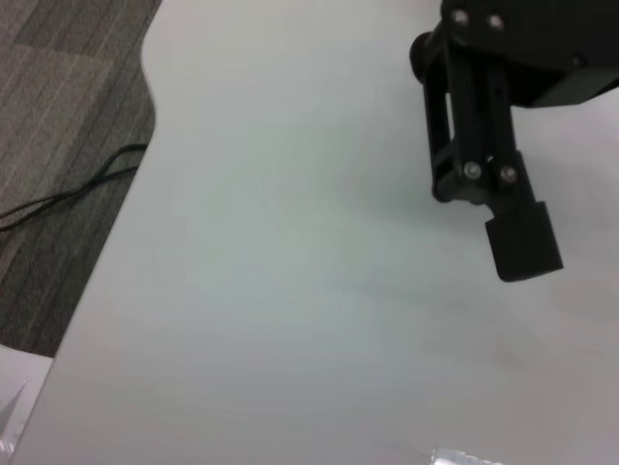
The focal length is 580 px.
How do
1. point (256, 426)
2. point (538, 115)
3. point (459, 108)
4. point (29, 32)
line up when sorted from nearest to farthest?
1. point (459, 108)
2. point (256, 426)
3. point (538, 115)
4. point (29, 32)

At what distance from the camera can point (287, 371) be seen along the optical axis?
0.212 m

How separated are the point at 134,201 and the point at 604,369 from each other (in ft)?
0.639

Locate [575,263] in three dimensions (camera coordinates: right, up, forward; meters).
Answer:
(0.106, -0.012, 0.240)

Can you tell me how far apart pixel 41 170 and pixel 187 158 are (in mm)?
1012

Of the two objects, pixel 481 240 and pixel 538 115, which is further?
pixel 538 115

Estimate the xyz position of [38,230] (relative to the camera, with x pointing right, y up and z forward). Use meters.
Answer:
(-0.506, 0.007, 1.077)

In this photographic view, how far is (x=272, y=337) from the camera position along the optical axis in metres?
0.219

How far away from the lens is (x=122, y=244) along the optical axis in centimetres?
23.6

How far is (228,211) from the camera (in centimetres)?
24.6

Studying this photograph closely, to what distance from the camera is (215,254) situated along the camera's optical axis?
0.235m

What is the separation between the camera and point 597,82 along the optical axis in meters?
0.185

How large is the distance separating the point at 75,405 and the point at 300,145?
0.455 feet

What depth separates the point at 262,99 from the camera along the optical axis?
0.278m

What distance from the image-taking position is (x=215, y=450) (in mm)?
198

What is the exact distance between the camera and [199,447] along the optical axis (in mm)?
198

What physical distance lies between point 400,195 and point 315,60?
0.088 metres

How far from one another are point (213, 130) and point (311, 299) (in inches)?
3.72

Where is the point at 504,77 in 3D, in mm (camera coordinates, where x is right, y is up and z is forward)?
(56, 46, 174)

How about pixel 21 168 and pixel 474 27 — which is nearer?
pixel 474 27

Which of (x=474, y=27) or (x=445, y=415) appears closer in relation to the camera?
(x=474, y=27)

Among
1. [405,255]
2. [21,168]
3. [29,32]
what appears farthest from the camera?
[29,32]

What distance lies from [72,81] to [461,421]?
1267mm
